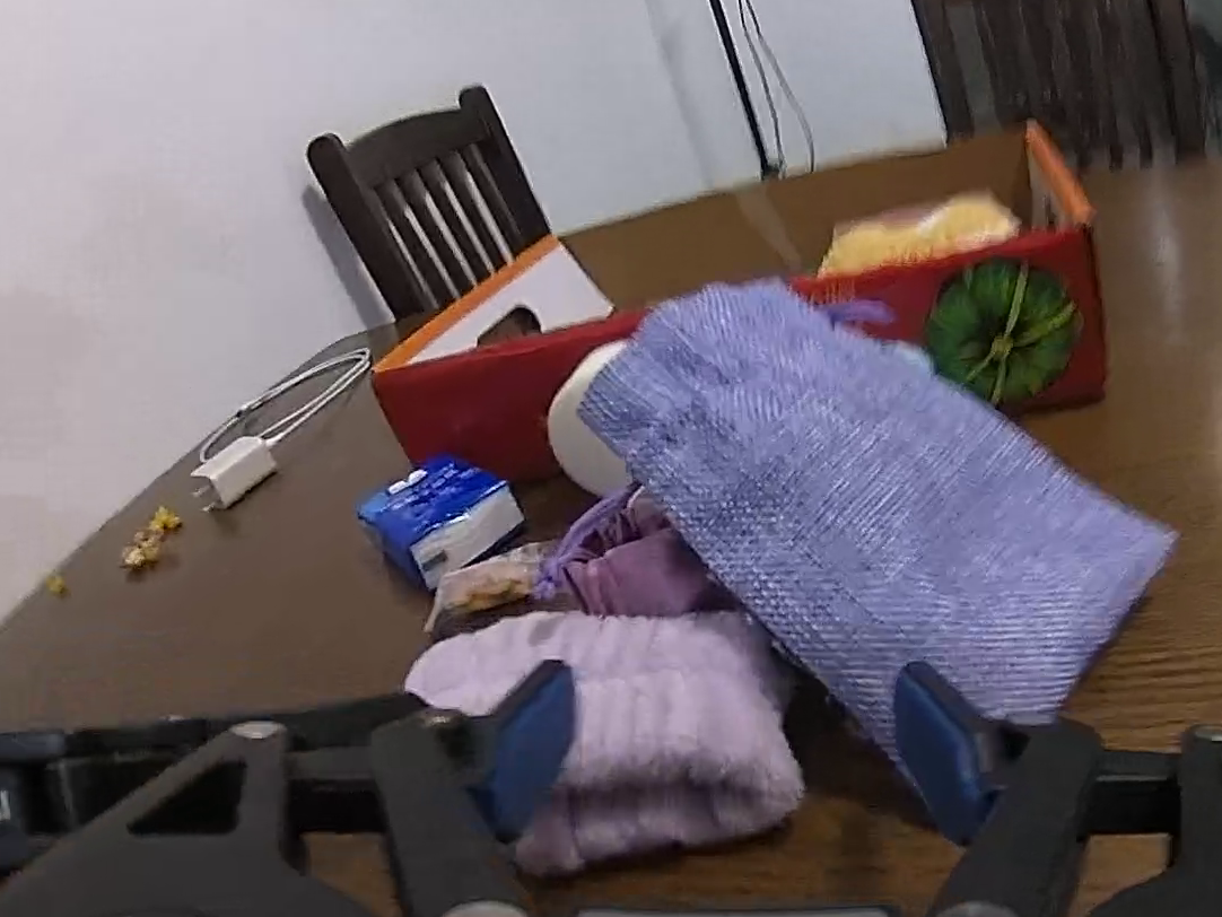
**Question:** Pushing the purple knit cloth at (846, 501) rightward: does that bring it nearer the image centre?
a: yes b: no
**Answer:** b

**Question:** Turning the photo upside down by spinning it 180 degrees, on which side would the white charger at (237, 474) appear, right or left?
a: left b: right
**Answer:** b

